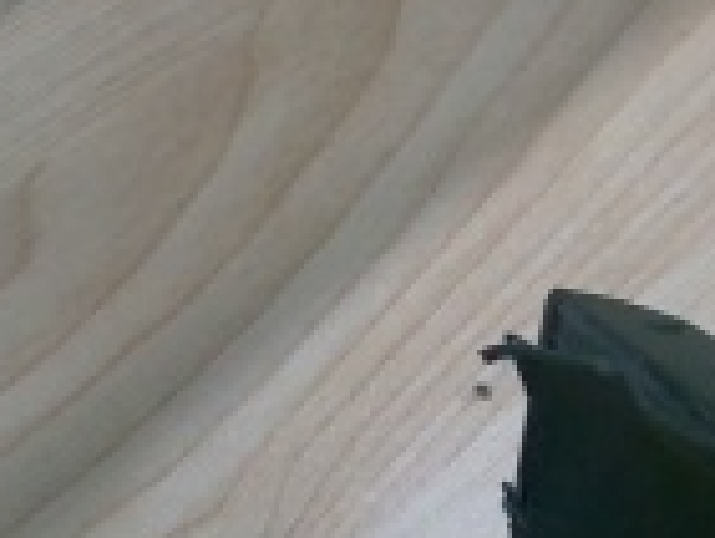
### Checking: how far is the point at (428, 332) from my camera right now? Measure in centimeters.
approximately 20.3 cm

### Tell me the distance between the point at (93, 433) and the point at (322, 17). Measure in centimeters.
approximately 9.2 cm

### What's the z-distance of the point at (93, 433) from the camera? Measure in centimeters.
approximately 18.0 cm

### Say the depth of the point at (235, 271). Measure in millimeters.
approximately 197 mm

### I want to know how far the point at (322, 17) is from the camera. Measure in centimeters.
approximately 21.9 cm

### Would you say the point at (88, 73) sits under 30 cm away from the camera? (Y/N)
Y

